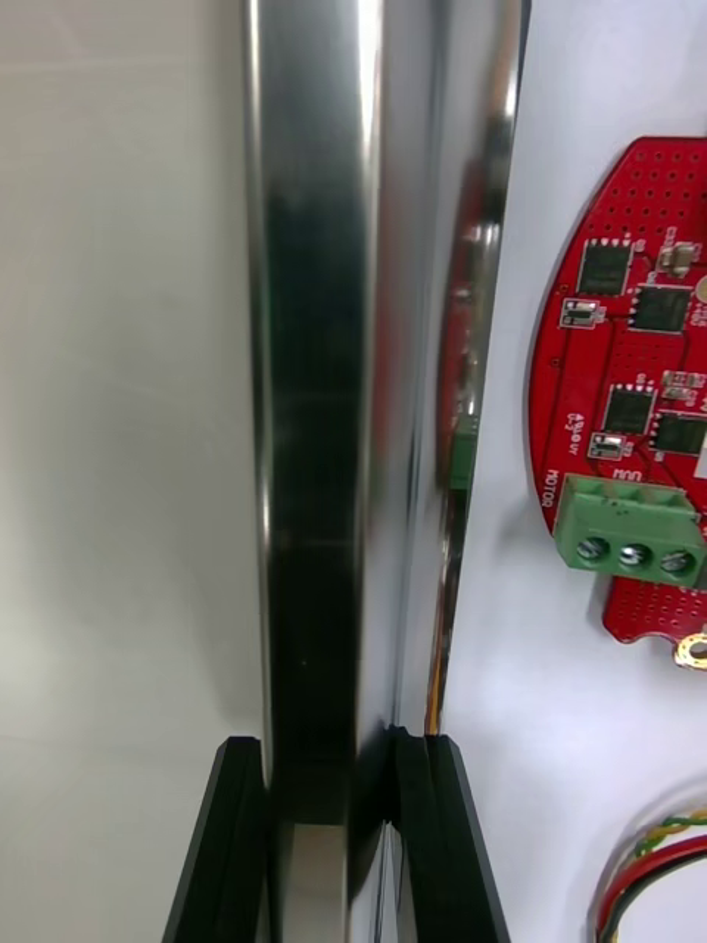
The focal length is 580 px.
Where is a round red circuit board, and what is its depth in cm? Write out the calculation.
Position in the image: (634, 383)
Edges: (617, 161), (617, 638)
Apparent size = 638 - 161 = 477 px
Physical size ~ 7.0 cm
Depth = focal length * physical size / apparent size = 580 * 7.0 / 477 = 8.5 cm
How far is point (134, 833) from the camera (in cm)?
12.6
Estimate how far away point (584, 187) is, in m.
0.07
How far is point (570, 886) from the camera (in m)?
0.12
